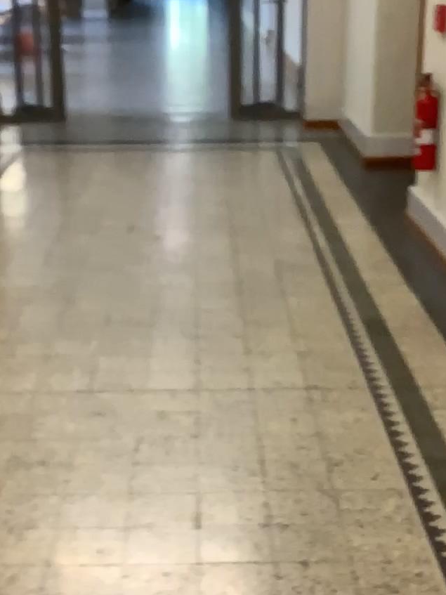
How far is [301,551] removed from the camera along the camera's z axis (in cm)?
303

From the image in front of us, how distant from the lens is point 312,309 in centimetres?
494

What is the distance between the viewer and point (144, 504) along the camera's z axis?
10.8 ft

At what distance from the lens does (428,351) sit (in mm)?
4444

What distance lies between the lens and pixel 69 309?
498 centimetres

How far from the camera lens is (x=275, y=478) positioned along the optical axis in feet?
11.3
